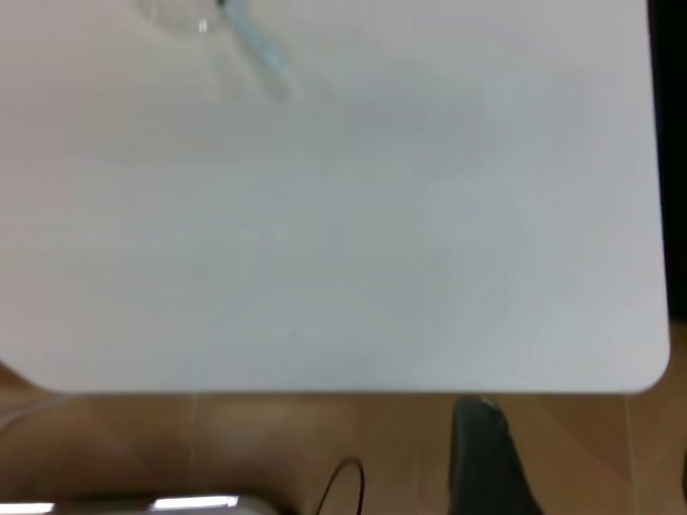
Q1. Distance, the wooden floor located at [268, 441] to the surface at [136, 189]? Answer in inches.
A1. 7.7 in

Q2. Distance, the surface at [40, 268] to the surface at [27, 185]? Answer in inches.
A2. 2.2 in

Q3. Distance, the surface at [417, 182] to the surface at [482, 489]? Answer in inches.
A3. 14.4 in

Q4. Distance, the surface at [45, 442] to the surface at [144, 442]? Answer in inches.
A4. 2.7 in

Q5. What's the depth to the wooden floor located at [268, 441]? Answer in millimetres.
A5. 462 mm

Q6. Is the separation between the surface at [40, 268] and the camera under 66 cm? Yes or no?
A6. yes

